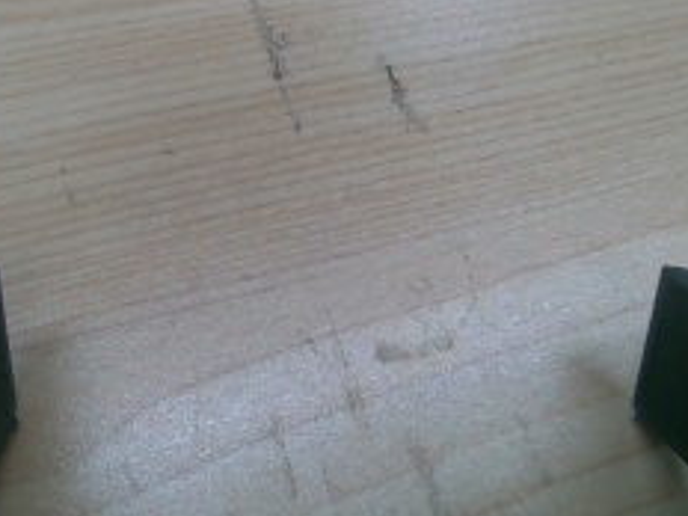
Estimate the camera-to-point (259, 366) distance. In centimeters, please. about 9.9cm
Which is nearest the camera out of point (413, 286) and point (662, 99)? point (413, 286)
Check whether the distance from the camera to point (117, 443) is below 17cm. yep
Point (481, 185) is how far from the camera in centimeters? about 11.8cm
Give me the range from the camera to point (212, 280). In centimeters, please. about 10.4cm
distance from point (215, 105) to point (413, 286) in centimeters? about 5.0cm
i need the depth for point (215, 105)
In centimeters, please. about 11.9cm
